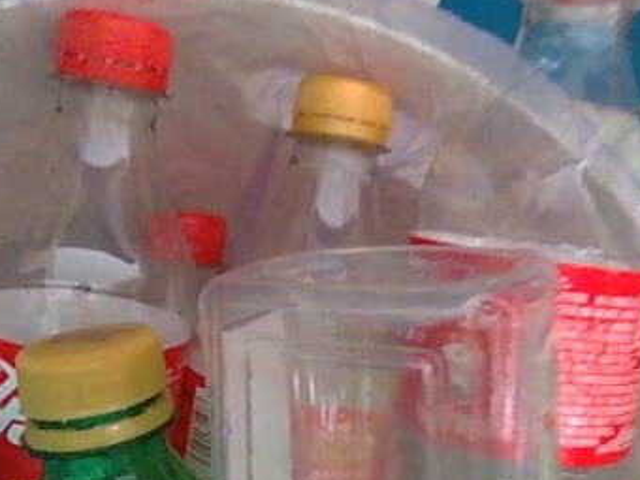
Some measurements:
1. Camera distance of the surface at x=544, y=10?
~18.0 centimeters
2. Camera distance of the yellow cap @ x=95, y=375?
~14.3 centimeters
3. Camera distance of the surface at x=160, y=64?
~20.2 centimeters
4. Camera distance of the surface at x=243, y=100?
~23.8 centimeters
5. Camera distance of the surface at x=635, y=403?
~17.1 centimeters
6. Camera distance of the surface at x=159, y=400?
~15.4 centimeters
